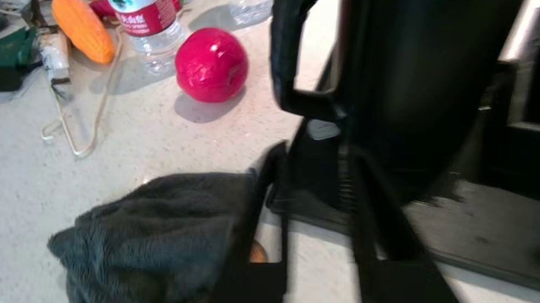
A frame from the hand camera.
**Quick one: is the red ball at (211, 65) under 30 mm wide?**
No.

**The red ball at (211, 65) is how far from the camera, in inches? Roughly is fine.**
Around 14 in.

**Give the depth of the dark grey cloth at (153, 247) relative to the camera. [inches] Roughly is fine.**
Around 11 in.

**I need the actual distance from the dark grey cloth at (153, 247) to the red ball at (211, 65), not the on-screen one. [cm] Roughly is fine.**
Around 19 cm.

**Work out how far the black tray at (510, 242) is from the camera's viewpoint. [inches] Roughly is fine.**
Around 12 in.

